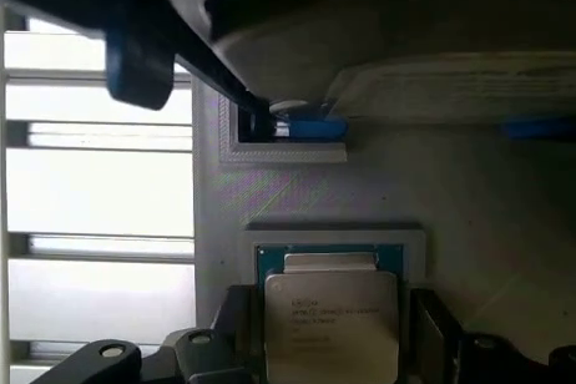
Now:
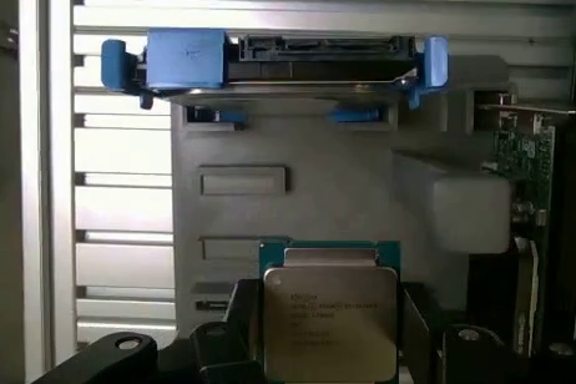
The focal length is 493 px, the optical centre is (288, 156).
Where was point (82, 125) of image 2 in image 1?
[23, 143]
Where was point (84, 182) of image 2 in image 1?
[27, 250]
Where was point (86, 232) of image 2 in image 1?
[32, 342]
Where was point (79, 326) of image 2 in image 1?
out of view
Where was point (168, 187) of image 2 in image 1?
[187, 262]
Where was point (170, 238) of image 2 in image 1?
hidden
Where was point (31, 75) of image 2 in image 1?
out of view
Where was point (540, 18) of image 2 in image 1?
out of view
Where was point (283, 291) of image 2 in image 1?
moved
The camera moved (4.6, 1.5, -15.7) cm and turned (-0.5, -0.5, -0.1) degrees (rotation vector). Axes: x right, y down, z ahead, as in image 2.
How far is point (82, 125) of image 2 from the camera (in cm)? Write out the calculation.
Match in image 1: (23, 143)
Lens distortion: small
With the camera's turn undone = (23, 143) rotated by (0.5, 0.5, 0.1) degrees = (28, 138)
Disparity in x = 28 - 82 = -54 px
Pixels from centre = 28 - 288 = -260 px
Depth = (focal length · move right - pixels from centre · move ahead) / disparity = (493 · 4.6 - (-260) · (-15.7)) / (-54) = (2267.8 - 4082) / (-54) = -1814.2 / (-54) = 33.6 cm
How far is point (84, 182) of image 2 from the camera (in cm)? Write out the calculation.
Match in image 1: (27, 250)
Lens distortion: small
With the camera's turn undone = (27, 250) rotated by (0.5, 0.5, 0.1) degrees = (33, 245)
Disparity in y = 245 - 182 = 63 px
Pixels from centre = 245 - 156 = 89 px
Depth = (focal length · move down - pixels from centre · move ahead) / disparity = (493 · 1.5 - 89 · (-15.7)) / 63 = (739.5 - (-1397.3)) / 63 = 2136.8 / 63 = 33.9 cm
